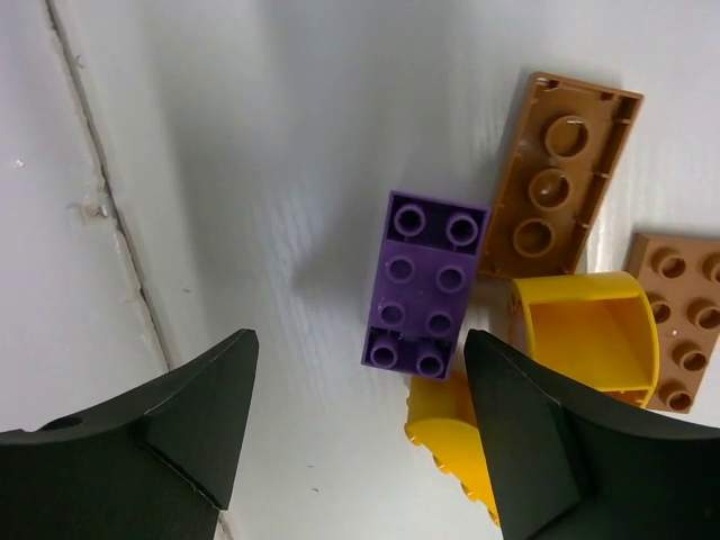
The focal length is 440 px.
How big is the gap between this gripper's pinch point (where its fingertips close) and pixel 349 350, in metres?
0.031

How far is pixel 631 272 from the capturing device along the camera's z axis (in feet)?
0.493

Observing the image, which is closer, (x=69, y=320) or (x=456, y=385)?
(x=456, y=385)

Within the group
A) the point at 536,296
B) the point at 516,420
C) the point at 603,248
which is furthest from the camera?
the point at 603,248

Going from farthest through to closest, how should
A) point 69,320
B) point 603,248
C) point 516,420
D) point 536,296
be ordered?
point 69,320, point 603,248, point 536,296, point 516,420

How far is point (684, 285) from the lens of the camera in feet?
0.479

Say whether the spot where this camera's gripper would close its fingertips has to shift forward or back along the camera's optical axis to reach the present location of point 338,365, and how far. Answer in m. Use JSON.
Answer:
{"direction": "forward", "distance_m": 0.032}

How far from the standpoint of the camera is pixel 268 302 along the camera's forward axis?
175mm

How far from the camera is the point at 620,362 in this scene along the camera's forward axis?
0.122m

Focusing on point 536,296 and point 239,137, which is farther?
point 239,137

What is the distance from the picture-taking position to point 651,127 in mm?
138

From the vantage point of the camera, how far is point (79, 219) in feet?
0.563

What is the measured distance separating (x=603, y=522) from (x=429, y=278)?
0.087 metres

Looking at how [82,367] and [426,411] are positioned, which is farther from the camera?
[82,367]

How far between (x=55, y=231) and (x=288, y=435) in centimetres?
12.8

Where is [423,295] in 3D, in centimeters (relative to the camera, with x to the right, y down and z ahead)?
(1.8, 0.7, 14.6)

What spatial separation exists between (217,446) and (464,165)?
0.112 m

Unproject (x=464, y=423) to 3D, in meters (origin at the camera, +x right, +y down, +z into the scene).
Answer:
(0.032, 0.049, 0.147)

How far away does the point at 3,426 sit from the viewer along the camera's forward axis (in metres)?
0.214

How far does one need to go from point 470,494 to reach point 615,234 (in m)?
0.106

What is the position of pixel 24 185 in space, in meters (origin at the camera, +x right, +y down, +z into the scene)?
(-0.133, -0.035, 0.169)

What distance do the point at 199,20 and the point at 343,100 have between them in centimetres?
5.4

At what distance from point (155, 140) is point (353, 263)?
85 mm

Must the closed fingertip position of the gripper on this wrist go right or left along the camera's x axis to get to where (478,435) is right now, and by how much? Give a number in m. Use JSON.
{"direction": "right", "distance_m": 0.040}

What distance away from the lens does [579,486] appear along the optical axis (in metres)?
0.072

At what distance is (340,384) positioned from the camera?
0.603 feet

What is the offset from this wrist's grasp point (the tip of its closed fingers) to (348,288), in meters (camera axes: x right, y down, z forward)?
(-0.005, -0.017, 0.020)
